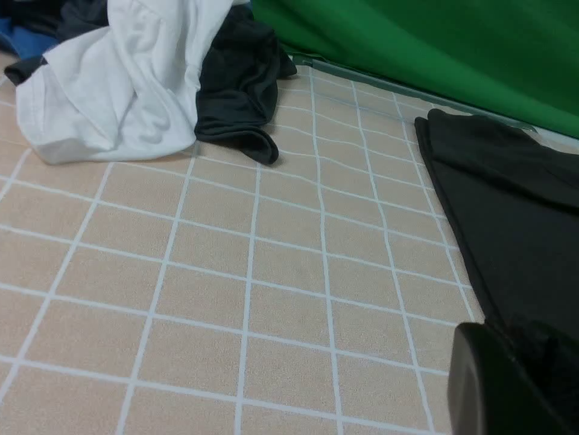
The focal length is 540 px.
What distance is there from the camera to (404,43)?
602 mm

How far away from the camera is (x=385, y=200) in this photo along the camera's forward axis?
44.0 centimetres

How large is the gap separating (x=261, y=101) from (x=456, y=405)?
0.418 meters

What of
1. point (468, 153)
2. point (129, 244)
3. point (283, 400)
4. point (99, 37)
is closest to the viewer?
point (283, 400)

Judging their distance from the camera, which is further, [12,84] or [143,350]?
[12,84]

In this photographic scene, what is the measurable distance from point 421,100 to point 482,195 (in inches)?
7.81

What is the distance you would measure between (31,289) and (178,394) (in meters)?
0.100

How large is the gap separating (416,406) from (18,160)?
0.298m

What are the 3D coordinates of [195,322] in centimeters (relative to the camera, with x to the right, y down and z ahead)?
(-5.1, 5.7, 29.5)

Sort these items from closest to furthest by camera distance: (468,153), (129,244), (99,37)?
1. (129,244)
2. (99,37)
3. (468,153)

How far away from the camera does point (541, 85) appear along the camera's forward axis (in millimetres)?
622

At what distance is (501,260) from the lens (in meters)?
0.404

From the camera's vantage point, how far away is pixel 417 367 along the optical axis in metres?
0.305

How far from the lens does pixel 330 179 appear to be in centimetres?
44.8

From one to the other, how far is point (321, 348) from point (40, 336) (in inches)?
5.64

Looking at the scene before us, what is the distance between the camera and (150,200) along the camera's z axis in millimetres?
372

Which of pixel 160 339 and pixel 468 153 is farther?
pixel 468 153

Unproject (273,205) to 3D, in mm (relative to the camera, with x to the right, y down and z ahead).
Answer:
(-12, -9, 400)

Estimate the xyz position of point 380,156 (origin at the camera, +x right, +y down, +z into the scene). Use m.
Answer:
(0.084, -0.057, 0.503)

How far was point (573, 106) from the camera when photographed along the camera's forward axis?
0.634m

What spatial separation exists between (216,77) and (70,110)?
0.448ft

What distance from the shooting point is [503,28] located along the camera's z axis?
586 mm

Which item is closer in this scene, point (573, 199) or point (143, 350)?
point (143, 350)
